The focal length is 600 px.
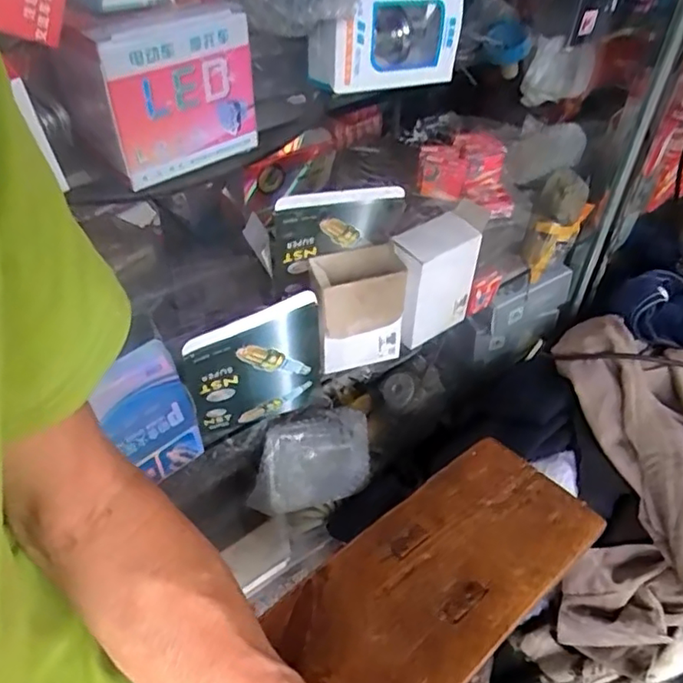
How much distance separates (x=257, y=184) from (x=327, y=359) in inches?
9.19

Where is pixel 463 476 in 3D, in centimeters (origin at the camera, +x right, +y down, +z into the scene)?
(12.0, 13.2, 58.2)

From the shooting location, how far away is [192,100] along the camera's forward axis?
0.373 metres

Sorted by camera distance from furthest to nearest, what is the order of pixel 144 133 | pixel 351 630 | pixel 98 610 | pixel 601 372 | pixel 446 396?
pixel 446 396
pixel 601 372
pixel 351 630
pixel 144 133
pixel 98 610

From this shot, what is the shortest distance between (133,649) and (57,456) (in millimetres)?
99

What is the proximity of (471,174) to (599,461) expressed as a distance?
1.256ft

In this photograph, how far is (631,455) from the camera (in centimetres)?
72.4

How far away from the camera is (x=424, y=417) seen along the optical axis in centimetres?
85.4

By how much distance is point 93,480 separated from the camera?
29.1cm

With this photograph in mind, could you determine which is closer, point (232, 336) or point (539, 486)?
point (232, 336)

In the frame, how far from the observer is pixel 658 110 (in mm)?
789

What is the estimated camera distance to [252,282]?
0.738 m

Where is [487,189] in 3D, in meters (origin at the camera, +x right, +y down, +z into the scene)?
(0.170, -0.175, 0.707)

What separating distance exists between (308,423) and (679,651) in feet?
1.654

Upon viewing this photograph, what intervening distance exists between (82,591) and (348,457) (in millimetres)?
533

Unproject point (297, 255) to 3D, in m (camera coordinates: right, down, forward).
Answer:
(-0.045, -0.087, 0.620)

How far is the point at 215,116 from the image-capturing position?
39.1 cm

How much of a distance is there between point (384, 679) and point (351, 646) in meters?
0.036

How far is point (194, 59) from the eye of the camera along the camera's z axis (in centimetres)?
36.0

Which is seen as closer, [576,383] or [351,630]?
[351,630]

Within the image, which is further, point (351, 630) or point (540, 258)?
point (540, 258)

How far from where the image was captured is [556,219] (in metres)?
0.782

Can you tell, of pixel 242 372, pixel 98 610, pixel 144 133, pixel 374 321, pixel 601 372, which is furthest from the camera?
pixel 601 372
